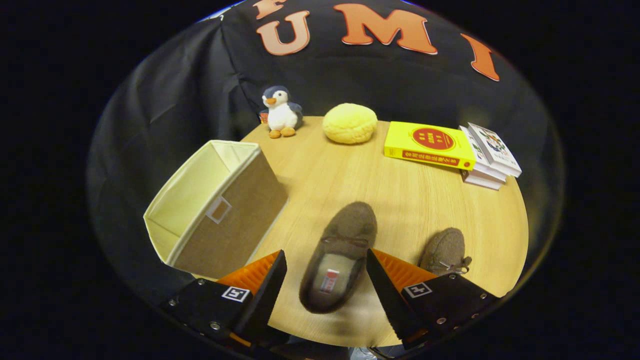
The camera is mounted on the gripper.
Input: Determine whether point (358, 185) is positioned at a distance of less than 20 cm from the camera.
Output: No.
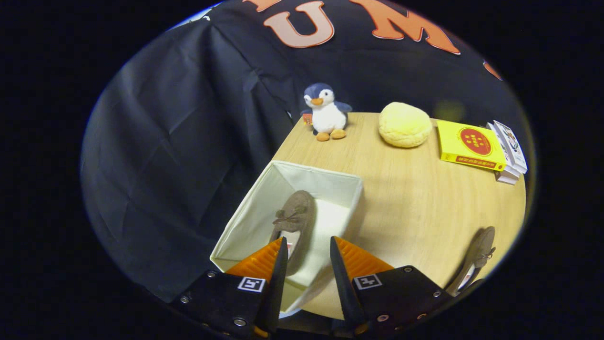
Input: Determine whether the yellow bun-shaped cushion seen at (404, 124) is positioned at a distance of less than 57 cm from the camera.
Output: Yes.
